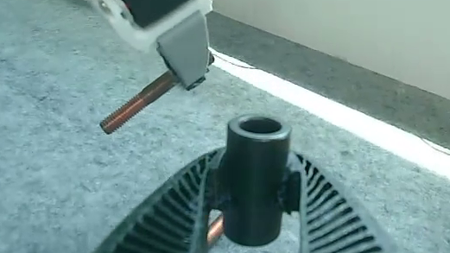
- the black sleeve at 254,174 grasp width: 2 cm
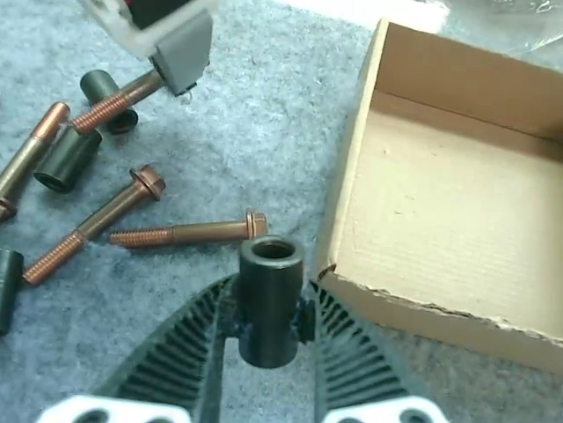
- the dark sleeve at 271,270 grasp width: 2 cm
